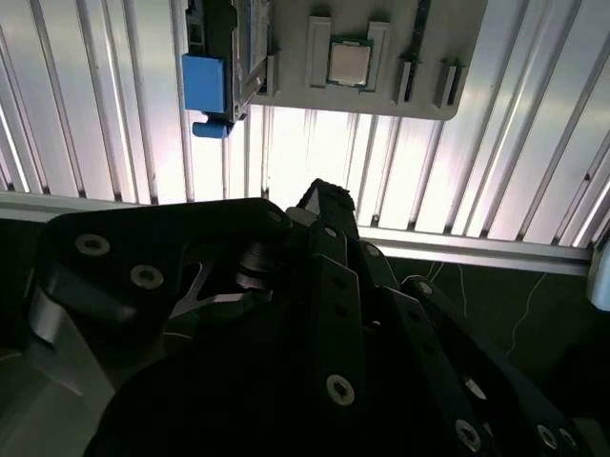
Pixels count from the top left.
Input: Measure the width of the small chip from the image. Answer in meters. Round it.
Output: I'd put it at 0.03 m.
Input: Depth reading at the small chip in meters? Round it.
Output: I'd say 0.31 m.
